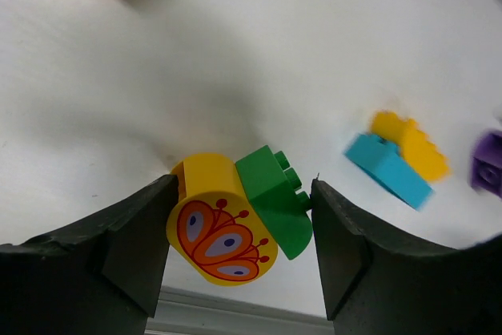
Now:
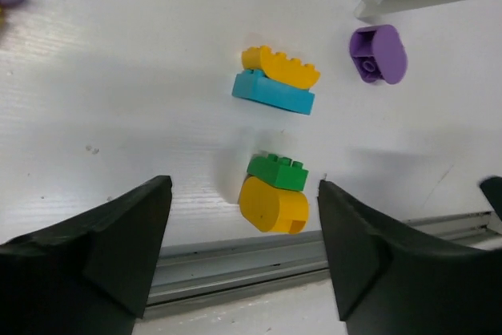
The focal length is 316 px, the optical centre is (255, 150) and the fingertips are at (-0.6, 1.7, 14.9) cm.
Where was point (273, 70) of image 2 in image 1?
[409, 151]
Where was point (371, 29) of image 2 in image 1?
out of view
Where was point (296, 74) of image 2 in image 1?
[427, 161]
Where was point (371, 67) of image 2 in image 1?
[491, 178]
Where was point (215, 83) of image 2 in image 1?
[333, 135]
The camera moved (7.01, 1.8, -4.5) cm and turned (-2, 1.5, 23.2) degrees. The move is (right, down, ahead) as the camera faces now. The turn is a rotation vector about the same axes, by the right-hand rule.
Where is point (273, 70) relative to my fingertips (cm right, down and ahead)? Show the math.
Same point in image 1: (409, 151)
Lens distortion: small
With the camera's turn undone = (409, 151) rotated by (2, -1.5, -23.2) degrees = (386, 82)
Parallax in x = 386 − 273 = 113 px
Pixels from centre = 386 − 255 = 131 px
Depth = (focal length × move right − pixels from centre × move ahead) ÷ parallax = (316 × 7.01 − 131 × (-4.5)) ÷ 113 = (2215.16 − (-589.5)) ÷ 113 = 2804.66 ÷ 113 = 24.8 cm
Right of the camera = (x − centre x) × depth ÷ focal length = (273 − 255) × 24.8 ÷ 316 = 1.4 cm
Down from the camera = (y − centre y) × depth ÷ focal length = (70 − 150) × 24.8 ÷ 316 = -6.3 cm
Offset = (right, down, depth) − fingertips = (1.4, -6.3, 24.8) − (-0.6, 1.7, 14.9) = (2.0, -8.0, 9.9) cm
Between the fingers? no
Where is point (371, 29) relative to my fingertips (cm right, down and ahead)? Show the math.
Same point in image 1: out of view, so can't triangulate
Estimated depth ≈ 30.5 cm
Right of the camera ≈ 11.4 cm
Down from the camera ≈ -11.8 cm
Offset = (right, down, depth) − fingertips = (11.4, -11.8, 30.5) − (-0.6, 1.7, 14.9) = (12.0, -13.5, 15.6) cm
Between the fingers? no
